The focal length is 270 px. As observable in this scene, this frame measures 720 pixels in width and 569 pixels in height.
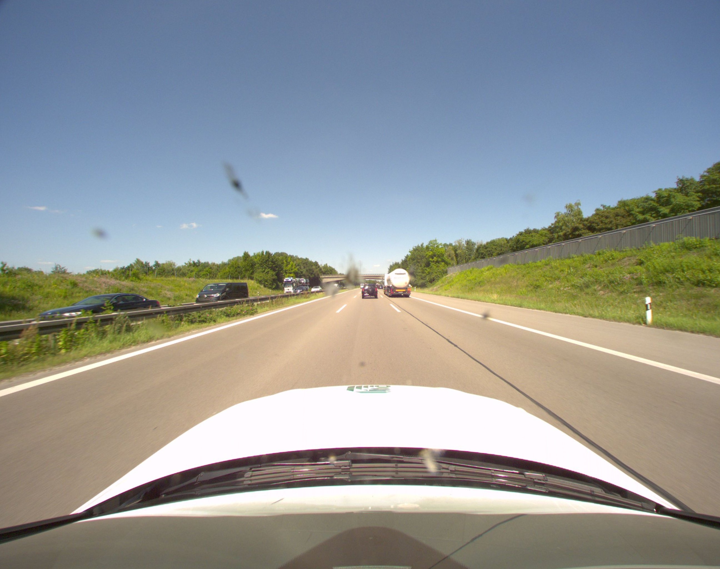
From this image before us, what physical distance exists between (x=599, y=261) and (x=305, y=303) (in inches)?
936

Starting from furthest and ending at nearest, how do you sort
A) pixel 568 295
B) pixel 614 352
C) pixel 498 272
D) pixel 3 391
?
pixel 498 272
pixel 568 295
pixel 614 352
pixel 3 391

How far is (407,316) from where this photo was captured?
1297cm

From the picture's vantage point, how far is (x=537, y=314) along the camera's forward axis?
1358 cm

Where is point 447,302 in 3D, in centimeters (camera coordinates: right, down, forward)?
(701, 163, 2285)

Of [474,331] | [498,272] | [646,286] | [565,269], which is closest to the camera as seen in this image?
[474,331]

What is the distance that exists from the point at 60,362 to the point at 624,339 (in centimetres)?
1321

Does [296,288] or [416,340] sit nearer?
[416,340]

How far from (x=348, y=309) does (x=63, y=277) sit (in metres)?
34.8

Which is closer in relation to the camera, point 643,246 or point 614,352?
point 614,352

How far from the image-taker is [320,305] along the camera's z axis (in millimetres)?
19966

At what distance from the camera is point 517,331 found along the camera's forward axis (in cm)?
864

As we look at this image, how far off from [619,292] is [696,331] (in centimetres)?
794

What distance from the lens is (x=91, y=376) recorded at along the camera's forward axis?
469cm

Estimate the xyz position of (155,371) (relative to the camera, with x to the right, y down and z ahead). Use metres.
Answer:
(-3.79, 1.59, 4.88)

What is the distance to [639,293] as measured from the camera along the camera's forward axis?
14.7 m

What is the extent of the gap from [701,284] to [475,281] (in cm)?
2695

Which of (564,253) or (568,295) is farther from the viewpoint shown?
(564,253)

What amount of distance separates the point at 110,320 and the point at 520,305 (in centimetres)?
2048

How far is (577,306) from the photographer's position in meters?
16.3

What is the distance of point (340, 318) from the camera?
1215 centimetres

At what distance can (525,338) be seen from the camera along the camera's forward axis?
7485 mm

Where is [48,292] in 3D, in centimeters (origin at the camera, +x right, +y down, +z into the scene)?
(-3037, 96, 2581)
